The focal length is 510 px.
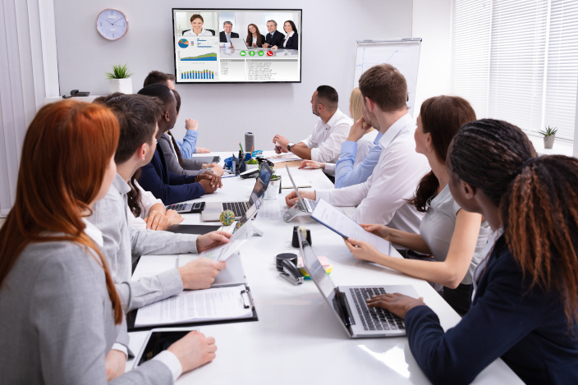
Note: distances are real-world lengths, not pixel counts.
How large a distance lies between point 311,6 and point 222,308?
17.0 feet

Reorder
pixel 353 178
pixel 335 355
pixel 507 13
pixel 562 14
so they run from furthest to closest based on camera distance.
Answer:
pixel 507 13
pixel 562 14
pixel 353 178
pixel 335 355

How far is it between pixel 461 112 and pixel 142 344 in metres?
1.31

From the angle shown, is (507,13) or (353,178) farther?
(507,13)

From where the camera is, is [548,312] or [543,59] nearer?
[548,312]

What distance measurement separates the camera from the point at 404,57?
571 cm

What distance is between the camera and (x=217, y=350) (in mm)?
1203

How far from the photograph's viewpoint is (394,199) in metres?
2.34

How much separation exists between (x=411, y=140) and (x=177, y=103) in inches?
80.0

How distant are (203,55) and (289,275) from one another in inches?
182

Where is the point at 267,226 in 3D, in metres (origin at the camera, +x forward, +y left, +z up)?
(2.25, 0.10, -0.15)

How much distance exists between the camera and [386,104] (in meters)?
2.59

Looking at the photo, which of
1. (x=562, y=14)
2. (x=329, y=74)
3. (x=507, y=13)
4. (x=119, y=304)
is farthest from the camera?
(x=329, y=74)

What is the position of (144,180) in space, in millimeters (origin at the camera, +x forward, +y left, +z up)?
(2712, 762, 66)

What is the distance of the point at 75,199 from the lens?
2.92ft

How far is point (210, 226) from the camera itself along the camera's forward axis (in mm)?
2204

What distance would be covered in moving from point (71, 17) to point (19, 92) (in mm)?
1136

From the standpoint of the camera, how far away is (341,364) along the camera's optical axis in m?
1.15

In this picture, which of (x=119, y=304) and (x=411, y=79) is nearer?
(x=119, y=304)

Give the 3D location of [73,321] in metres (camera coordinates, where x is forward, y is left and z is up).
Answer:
(0.82, 0.34, -0.21)

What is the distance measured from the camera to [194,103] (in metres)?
5.91

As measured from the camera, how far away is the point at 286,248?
1.94 m

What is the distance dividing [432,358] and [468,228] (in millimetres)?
634
